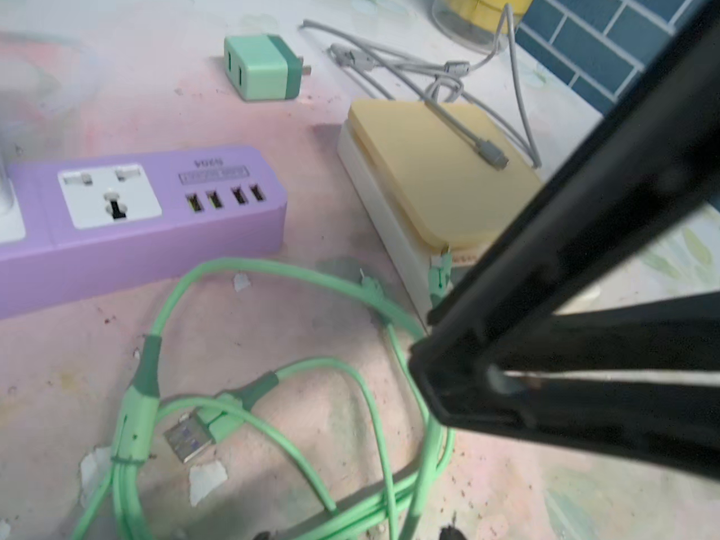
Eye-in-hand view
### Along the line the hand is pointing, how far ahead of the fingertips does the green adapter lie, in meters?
0.252 m.

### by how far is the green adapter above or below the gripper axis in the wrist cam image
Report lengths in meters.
Up 0.114 m.

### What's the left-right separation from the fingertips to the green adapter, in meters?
Left 0.065 m.

